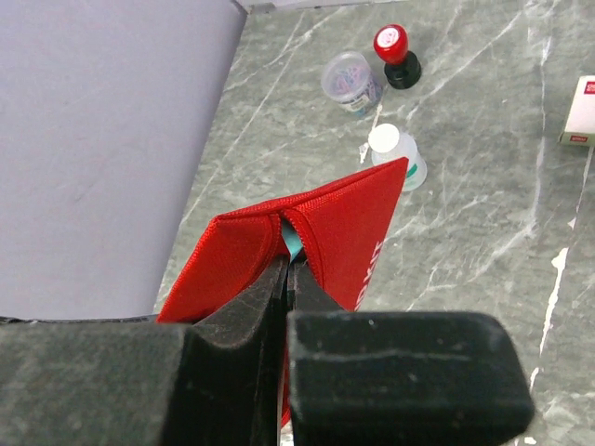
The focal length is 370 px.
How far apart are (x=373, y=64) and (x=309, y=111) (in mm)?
104

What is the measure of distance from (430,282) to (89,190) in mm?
445

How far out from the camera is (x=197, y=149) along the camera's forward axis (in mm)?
612

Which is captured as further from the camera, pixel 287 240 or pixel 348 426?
pixel 287 240

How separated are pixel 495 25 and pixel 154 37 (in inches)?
17.47

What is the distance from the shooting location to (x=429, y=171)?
412 millimetres

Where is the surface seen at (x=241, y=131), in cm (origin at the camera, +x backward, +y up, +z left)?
(-56.4, 13.7, 9.8)

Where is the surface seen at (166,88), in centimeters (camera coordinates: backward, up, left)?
(-54.7, 19.8, 20.7)

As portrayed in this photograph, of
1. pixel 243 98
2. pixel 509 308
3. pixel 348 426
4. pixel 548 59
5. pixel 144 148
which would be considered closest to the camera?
pixel 348 426

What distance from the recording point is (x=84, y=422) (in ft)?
0.094

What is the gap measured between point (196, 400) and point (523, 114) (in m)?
0.438

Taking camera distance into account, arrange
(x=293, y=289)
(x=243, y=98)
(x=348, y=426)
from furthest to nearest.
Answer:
(x=243, y=98) → (x=293, y=289) → (x=348, y=426)

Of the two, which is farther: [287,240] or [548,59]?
[548,59]

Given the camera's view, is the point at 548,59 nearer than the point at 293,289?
No

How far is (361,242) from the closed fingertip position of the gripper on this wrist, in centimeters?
3.7

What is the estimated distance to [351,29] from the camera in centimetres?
50.2

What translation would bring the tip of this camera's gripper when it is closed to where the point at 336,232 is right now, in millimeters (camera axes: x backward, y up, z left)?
(-4, 12, -16)

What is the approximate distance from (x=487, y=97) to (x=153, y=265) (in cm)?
52.8

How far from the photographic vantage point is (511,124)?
0.380 metres

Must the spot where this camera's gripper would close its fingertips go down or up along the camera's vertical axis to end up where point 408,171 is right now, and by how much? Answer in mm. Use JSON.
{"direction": "up", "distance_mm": 66}

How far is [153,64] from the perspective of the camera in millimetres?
521

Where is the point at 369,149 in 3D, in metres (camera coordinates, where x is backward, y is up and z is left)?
(-0.453, 0.088, -0.081)

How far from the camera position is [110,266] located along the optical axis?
1.740ft

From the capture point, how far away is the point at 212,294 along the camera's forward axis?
150 mm

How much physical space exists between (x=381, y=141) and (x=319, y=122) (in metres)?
0.177

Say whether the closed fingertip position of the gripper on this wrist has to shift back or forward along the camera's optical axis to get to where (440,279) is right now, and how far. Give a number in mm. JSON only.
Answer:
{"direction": "forward", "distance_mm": 235}

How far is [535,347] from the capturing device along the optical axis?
0.333 metres
